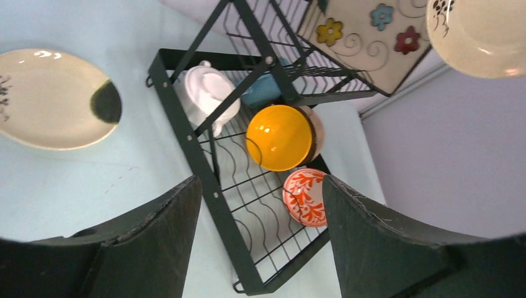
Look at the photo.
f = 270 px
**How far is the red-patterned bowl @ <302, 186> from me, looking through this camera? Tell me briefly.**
I'd estimate 53.9 cm.

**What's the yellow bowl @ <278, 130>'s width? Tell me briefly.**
12.7 cm or so.

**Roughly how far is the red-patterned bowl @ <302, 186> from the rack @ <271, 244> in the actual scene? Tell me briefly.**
Looks like 13.8 cm.

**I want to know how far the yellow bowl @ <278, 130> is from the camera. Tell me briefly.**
Around 52.1 cm.

